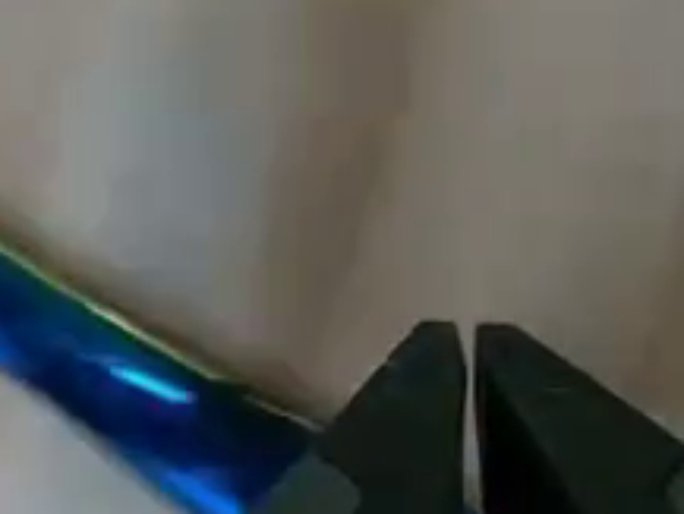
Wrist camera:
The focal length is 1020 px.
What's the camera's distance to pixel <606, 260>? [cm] 12.2 centimeters
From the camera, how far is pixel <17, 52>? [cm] 12.1 centimeters
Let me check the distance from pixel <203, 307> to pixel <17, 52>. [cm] 3.8 centimeters
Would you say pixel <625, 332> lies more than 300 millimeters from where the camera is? no
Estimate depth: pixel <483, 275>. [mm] 123 millimeters
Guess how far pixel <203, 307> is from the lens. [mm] 125 millimeters
